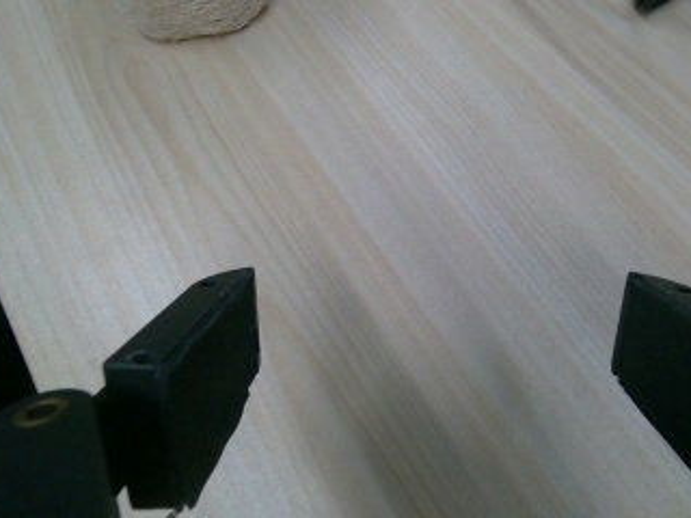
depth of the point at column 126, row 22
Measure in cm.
18.8 centimetres

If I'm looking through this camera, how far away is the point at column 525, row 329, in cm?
13.6 centimetres

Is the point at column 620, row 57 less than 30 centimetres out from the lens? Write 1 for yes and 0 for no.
1

